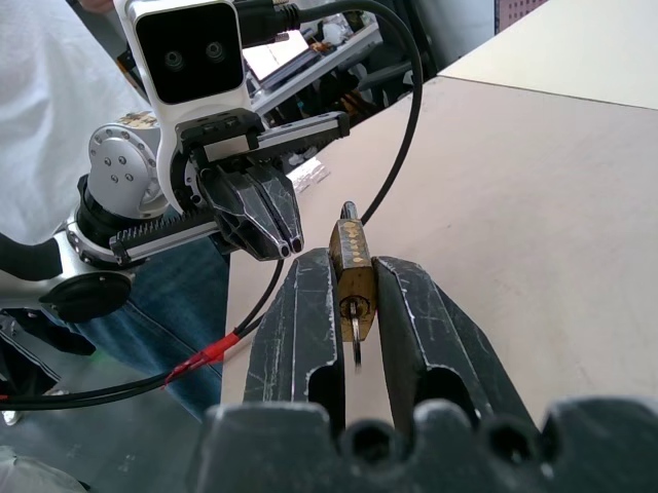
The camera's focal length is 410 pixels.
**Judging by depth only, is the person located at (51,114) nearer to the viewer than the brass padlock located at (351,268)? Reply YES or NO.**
NO.

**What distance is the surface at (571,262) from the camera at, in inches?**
About 9.0 inches.

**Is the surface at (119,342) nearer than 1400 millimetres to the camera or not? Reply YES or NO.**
YES.

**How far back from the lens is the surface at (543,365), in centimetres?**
About 19.2 centimetres.

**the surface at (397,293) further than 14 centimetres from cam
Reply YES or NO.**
NO.

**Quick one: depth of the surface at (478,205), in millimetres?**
About 318 millimetres.

